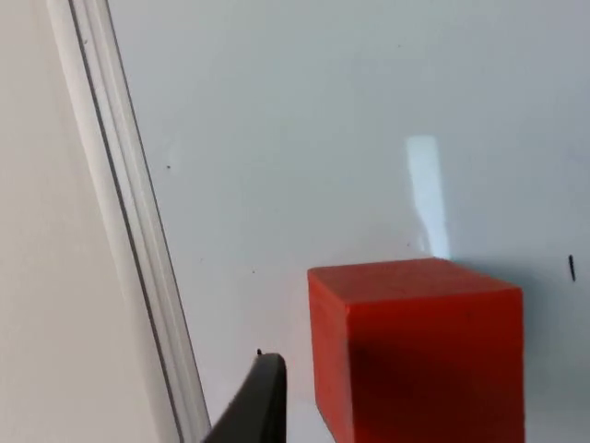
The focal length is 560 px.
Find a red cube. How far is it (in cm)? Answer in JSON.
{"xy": [415, 347], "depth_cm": 15.4}
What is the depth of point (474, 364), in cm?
15.8
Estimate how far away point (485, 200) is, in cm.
21.3
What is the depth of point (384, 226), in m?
0.205
